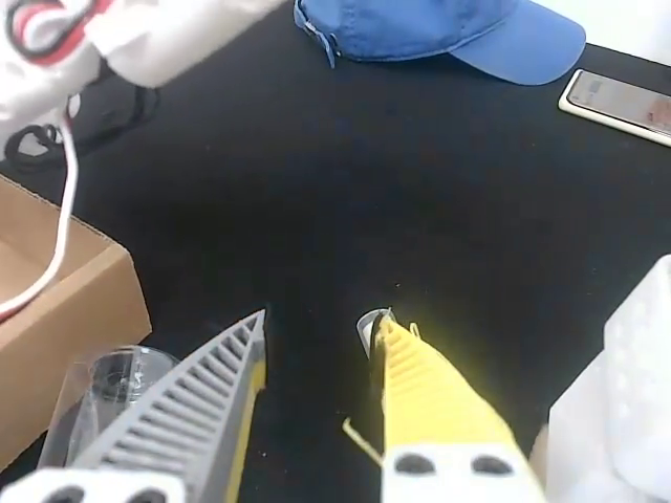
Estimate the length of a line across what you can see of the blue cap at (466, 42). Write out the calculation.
Real size ≈ 26.1 cm
Opposite edges: (319, 42), (584, 42)
Size in the image = 584 - 319 = 265 px
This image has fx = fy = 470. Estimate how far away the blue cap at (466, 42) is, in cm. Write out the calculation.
Distance = focal length * real size / size in the image = 470 * 26.1 / 265 = 46.3 cm
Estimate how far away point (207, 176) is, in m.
0.32
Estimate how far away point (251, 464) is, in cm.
18.6
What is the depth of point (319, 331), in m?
0.23
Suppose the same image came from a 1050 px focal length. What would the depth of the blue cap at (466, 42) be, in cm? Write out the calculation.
Distance = focal length * real size / size in the image = 1050 * 26.1 / 265 = 103.4 cm
